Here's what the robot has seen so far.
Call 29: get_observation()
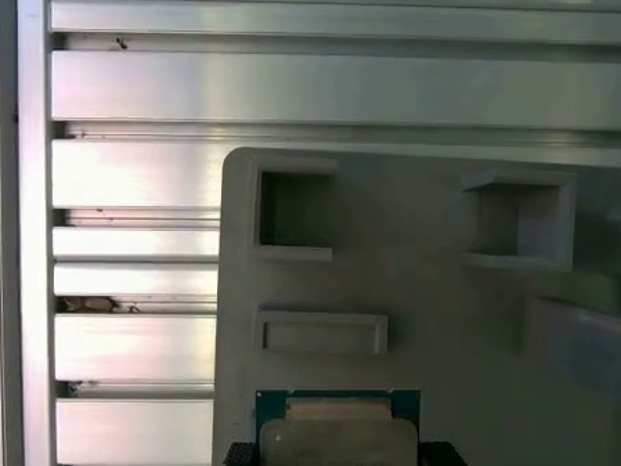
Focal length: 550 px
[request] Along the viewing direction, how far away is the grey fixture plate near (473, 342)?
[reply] About 250 mm
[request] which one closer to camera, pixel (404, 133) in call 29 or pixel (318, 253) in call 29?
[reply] Pixel (318, 253) in call 29
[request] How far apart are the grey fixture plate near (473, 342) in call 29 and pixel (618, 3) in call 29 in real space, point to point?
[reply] About 171 mm
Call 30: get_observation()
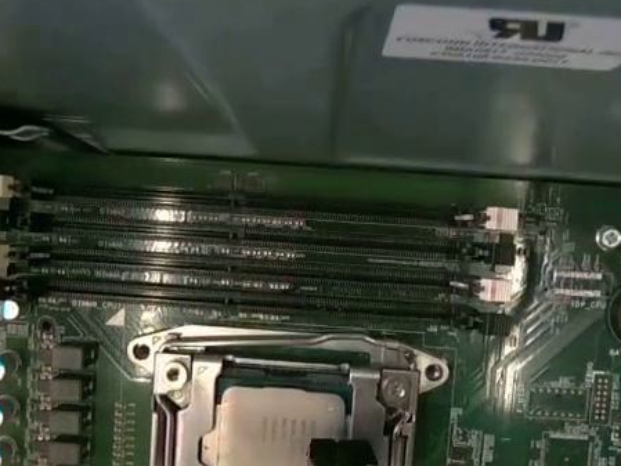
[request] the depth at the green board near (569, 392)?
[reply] About 176 mm
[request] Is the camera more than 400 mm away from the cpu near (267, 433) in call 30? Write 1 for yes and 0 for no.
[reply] 0
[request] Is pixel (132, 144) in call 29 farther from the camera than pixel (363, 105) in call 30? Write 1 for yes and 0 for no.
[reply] 1
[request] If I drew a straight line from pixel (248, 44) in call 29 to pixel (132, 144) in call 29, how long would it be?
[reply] About 70 mm
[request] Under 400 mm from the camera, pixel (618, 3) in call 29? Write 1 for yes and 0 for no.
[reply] 1
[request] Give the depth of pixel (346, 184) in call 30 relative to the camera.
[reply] About 175 mm
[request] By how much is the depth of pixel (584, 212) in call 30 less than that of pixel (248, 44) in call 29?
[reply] 76 mm
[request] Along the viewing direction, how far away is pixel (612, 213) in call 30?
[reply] About 176 mm
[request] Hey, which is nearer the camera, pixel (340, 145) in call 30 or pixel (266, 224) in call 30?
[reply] Pixel (340, 145) in call 30
